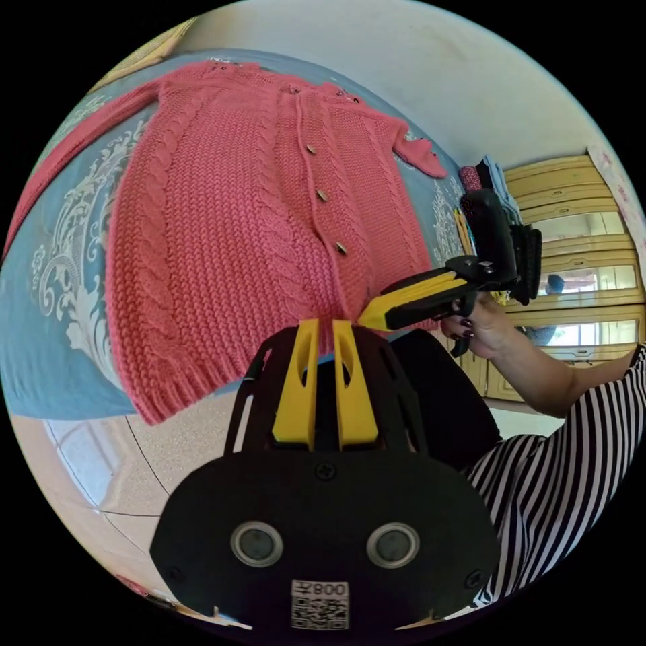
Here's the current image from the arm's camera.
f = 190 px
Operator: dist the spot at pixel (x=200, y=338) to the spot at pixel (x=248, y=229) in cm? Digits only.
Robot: 10.6
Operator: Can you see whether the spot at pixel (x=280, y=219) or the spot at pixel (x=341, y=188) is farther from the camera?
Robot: spot at pixel (x=341, y=188)
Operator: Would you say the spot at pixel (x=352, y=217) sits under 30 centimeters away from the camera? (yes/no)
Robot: yes
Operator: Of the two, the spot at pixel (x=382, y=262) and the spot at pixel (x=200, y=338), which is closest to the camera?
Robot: spot at pixel (x=200, y=338)
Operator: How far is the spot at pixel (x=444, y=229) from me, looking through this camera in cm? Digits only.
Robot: 43.3
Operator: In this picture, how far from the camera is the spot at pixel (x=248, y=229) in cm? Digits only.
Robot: 15.3
